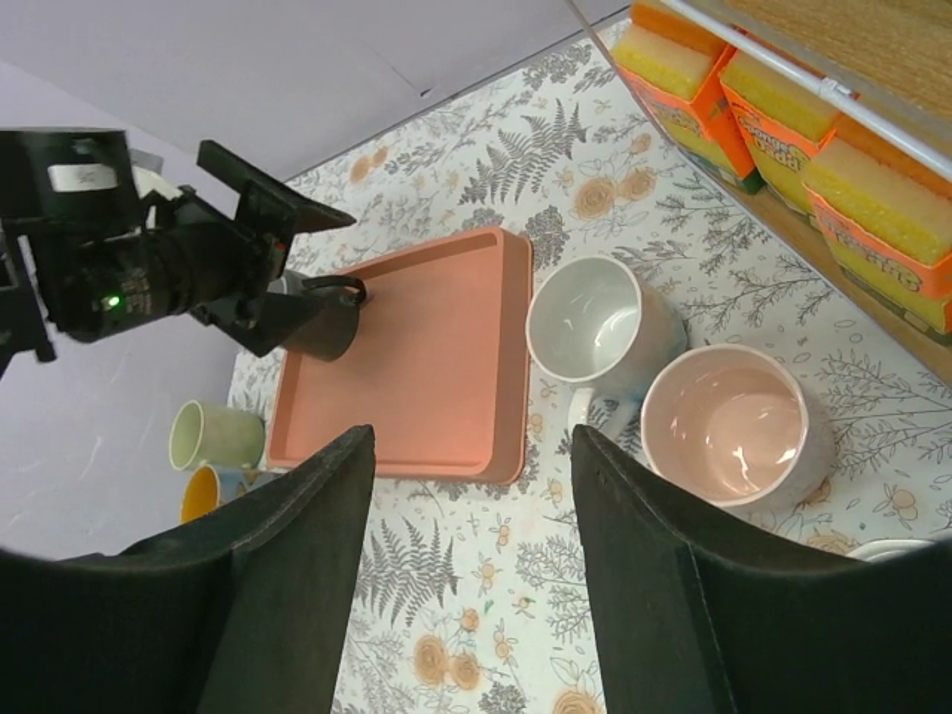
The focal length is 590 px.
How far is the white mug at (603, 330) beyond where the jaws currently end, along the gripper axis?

That'd be 24 cm.

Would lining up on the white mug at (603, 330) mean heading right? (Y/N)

Y

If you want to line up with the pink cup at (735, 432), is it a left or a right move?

For the pink cup at (735, 432), it's right.

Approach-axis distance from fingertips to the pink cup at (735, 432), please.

Roughly 13 cm ahead of the tips.

